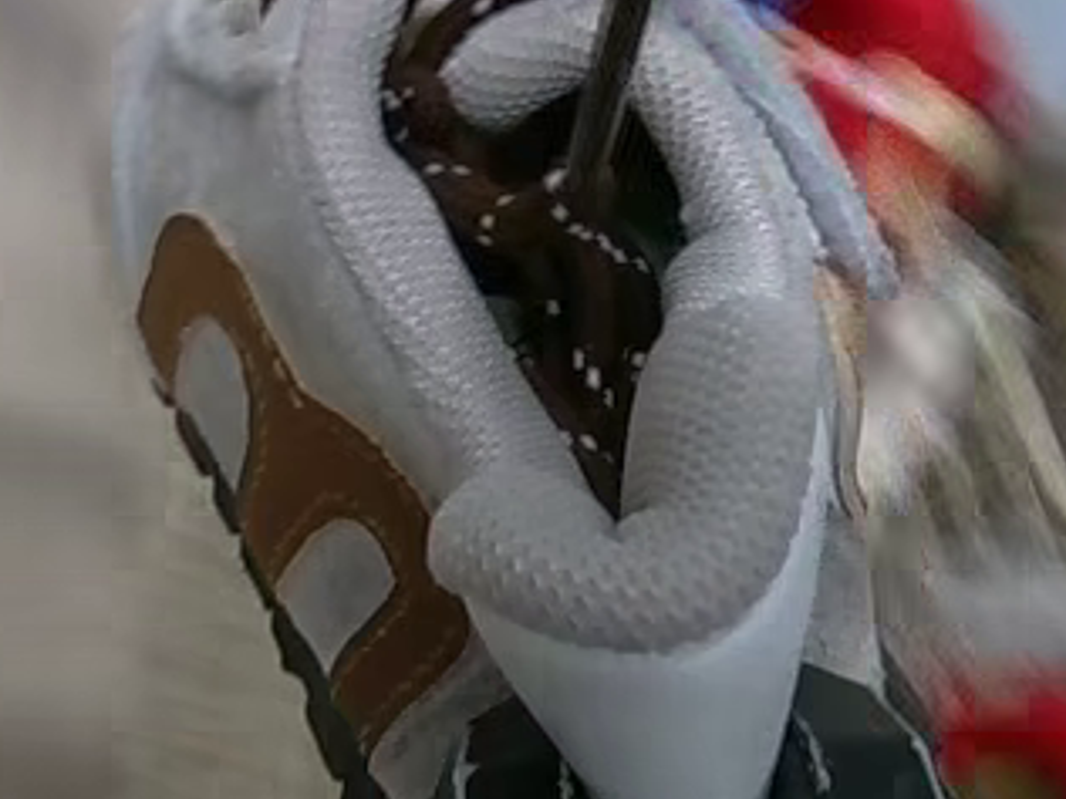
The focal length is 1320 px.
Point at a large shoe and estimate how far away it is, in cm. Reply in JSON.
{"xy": [487, 483], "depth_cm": 7.6}
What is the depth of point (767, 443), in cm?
7.4
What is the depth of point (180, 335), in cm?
11.6
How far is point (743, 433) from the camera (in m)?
0.07
